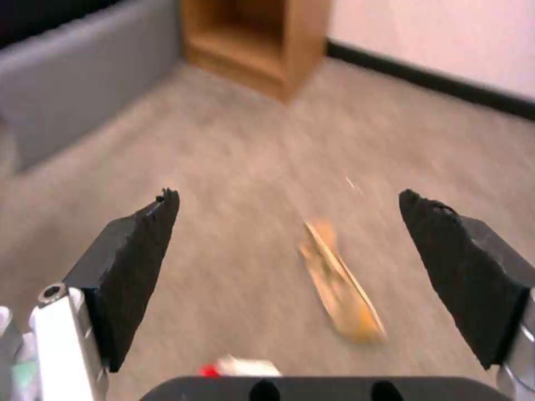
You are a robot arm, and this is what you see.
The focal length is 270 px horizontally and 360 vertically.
Query: the gold-brown wrapper at pixel (x=340, y=289), width
Report lengths in mm.
Result: 67 mm
